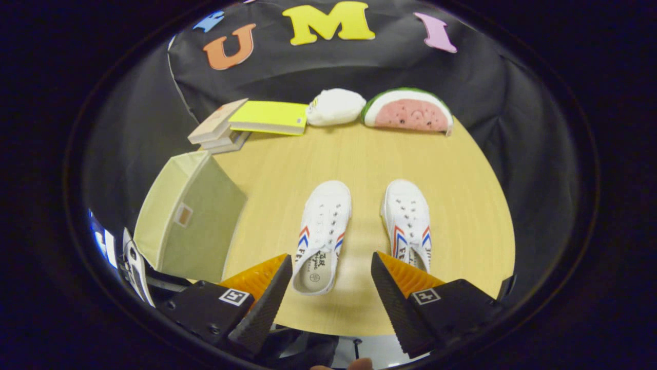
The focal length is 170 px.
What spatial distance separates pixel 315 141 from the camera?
1.465 ft

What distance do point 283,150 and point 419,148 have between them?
37.0 cm

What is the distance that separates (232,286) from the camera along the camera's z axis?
7.7 centimetres

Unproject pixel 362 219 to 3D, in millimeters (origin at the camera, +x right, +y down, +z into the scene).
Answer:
(50, 61, 280)

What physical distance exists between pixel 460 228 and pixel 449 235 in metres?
0.032

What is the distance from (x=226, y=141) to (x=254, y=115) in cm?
14.0

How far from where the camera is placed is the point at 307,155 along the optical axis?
0.408m

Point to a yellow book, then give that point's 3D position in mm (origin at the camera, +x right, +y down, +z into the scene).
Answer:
[269, 117], at (-200, -258, 448)

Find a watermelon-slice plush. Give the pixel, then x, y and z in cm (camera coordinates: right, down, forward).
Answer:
[408, 110], at (20.4, -24.4, 36.9)

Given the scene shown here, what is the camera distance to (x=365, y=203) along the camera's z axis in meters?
0.299

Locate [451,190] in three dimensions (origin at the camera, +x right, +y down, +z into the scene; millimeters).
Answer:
(253, 5, 286)

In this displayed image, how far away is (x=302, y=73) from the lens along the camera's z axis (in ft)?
1.649

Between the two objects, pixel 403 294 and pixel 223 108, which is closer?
pixel 403 294

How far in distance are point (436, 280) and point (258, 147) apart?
0.556 metres

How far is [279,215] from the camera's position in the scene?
12.05 inches

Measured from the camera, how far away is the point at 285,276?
4.65 inches

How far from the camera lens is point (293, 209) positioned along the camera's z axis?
0.310 meters

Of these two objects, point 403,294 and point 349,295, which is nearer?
point 403,294

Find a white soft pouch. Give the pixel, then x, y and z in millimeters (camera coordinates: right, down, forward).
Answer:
[334,107], at (5, -263, 413)

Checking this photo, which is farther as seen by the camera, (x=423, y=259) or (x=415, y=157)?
(x=415, y=157)
